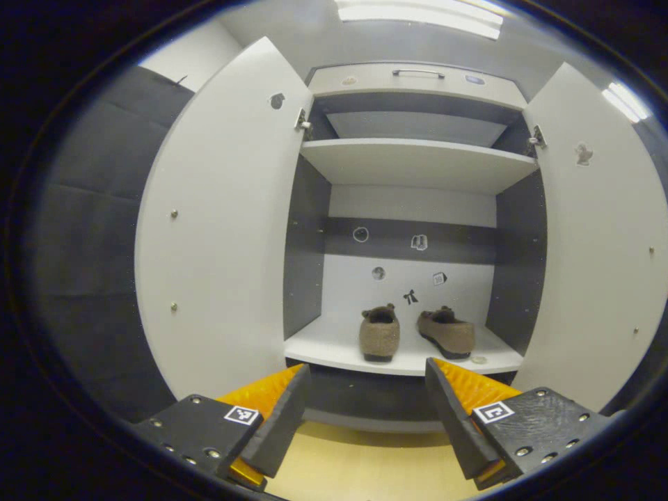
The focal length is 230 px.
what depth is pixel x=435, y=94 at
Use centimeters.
Close to 33.6 cm.
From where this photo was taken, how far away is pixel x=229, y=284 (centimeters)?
26.3 cm or so.
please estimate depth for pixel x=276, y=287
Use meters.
It's 0.374 m away.
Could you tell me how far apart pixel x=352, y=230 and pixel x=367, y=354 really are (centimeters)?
About 40.2 cm.
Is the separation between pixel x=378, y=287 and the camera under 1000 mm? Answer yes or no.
yes
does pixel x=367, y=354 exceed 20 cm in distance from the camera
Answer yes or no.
yes
